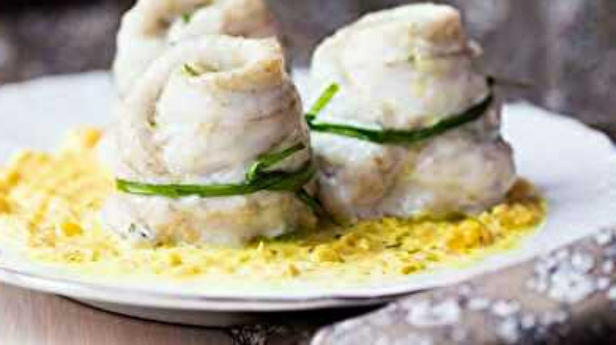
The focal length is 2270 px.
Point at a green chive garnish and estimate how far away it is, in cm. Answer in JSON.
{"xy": [240, 188], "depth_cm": 59.9}
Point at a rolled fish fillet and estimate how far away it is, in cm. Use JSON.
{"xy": [407, 98], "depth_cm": 62.3}
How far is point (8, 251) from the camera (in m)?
0.606
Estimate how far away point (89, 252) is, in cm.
59.9
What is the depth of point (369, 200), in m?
0.625
